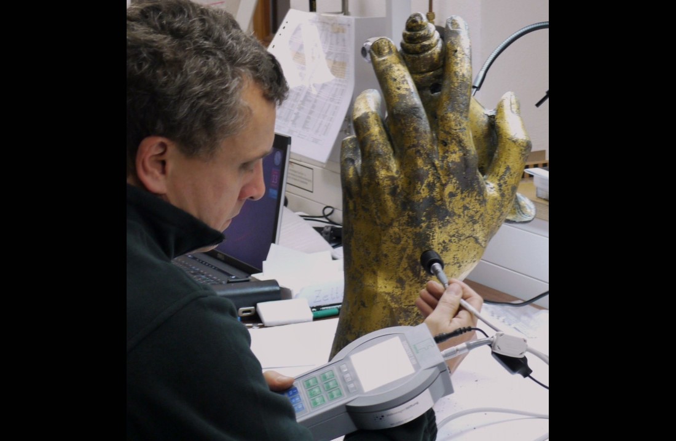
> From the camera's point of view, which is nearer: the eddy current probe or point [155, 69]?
point [155, 69]
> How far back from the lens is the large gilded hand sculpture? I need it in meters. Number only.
1.32
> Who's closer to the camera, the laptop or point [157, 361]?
point [157, 361]
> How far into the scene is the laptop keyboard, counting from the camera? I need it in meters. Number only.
1.73
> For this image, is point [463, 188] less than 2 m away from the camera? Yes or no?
Yes
